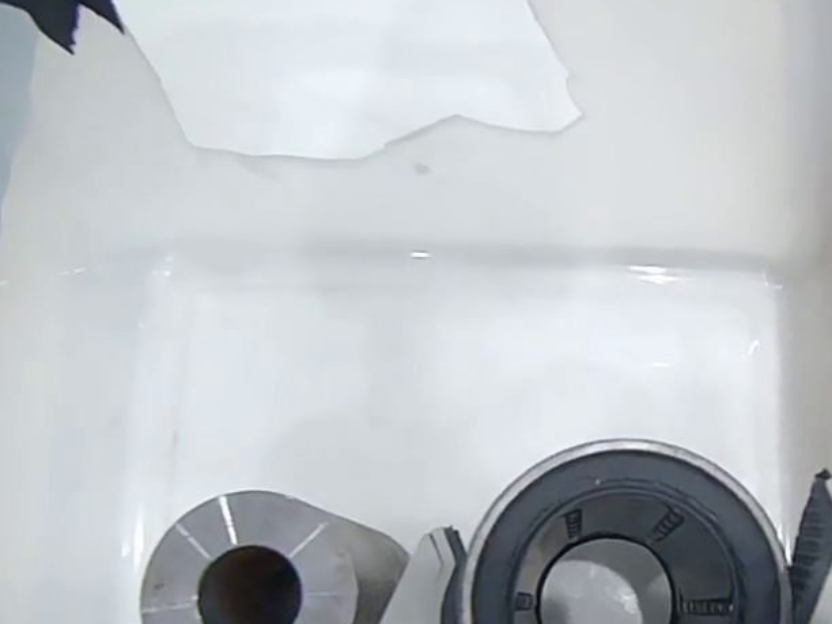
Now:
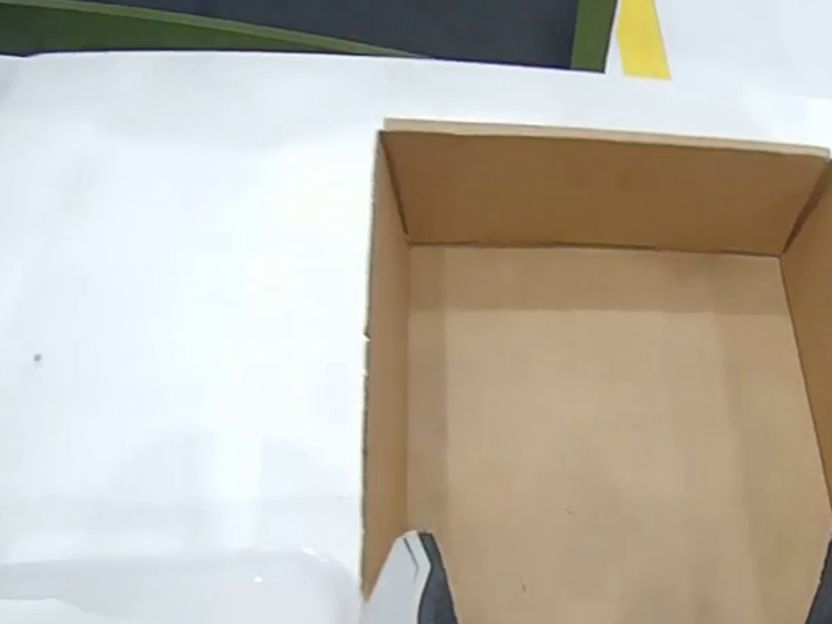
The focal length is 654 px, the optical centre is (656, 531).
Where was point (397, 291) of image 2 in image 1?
out of view
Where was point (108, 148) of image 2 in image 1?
out of view
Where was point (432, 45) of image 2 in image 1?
out of view
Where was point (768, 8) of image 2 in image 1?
out of view
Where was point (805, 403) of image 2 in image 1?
out of view
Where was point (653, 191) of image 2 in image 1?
out of view
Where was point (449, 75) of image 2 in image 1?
out of view
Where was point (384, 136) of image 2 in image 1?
out of view
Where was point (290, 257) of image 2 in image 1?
out of view
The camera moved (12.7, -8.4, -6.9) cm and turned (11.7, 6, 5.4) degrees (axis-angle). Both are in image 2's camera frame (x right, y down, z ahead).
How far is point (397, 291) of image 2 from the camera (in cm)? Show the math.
In image 1: out of view, so can't triangulate
Estimated depth ≈ 28.6 cm
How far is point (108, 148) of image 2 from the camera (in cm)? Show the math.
In image 1: out of view, so can't triangulate
Estimated depth ≈ 31.7 cm
